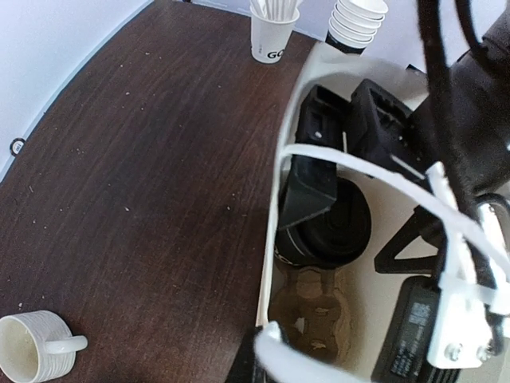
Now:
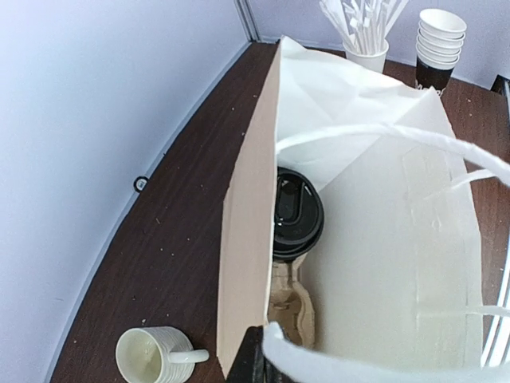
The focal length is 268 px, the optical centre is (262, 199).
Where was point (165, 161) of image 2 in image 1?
[43, 121]
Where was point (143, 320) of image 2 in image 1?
[20, 304]
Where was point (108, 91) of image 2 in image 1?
out of view
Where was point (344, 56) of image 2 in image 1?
[250, 20]
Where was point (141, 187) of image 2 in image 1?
[17, 151]
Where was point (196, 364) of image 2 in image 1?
[77, 352]
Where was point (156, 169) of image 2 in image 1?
[34, 130]
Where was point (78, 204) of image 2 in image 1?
out of view
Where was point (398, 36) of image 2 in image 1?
[311, 8]
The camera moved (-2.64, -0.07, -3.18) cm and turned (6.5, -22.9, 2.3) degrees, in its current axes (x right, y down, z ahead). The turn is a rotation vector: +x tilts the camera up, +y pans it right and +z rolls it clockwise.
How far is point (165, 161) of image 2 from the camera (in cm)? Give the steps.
Same point in image 1: (43, 121)
Lens distortion: too large to triangulate
Depth ≈ 56.8 cm
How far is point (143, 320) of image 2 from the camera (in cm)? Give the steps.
Same point in image 1: (20, 304)
Lens distortion: too large to triangulate
Depth ≈ 41.7 cm
